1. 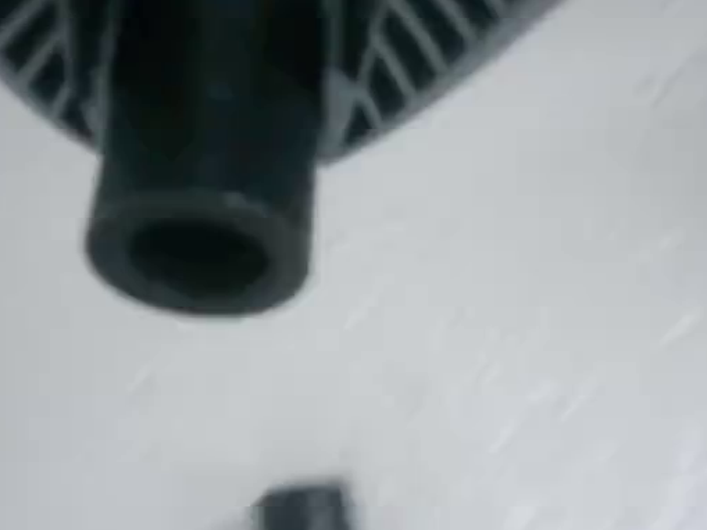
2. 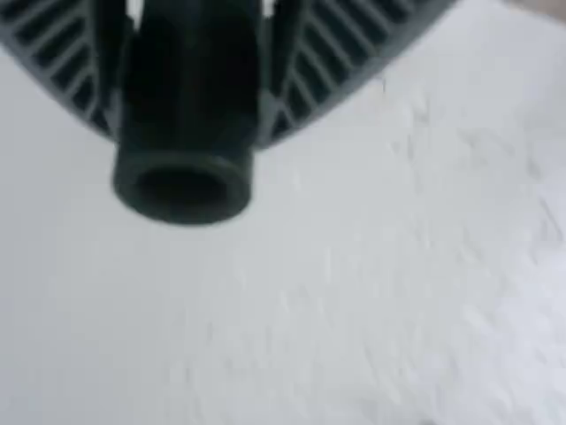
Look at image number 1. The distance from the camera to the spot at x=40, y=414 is 26.5 centimeters.
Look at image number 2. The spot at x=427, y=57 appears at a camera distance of 23.8 centimeters.
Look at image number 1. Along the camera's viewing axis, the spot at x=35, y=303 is 25.4 centimeters out.
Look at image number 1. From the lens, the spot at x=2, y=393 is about 26.1 centimeters away.
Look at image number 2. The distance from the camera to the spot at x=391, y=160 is 25.1 centimeters.
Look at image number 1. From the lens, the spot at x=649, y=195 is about 27.3 centimeters away.
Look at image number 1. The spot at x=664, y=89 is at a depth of 26.3 centimeters.
